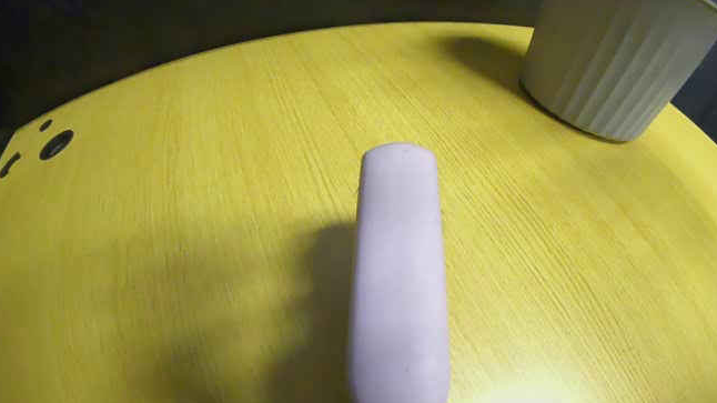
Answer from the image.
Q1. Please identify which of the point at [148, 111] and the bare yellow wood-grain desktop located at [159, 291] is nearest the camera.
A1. bare yellow wood-grain desktop located at [159, 291]

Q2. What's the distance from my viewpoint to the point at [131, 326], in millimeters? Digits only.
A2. 163

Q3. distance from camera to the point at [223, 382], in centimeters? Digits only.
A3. 14.8

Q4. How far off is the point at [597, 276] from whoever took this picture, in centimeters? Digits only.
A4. 18.4

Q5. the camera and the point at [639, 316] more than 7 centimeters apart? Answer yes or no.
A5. yes

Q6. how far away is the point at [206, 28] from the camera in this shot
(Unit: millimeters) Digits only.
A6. 304

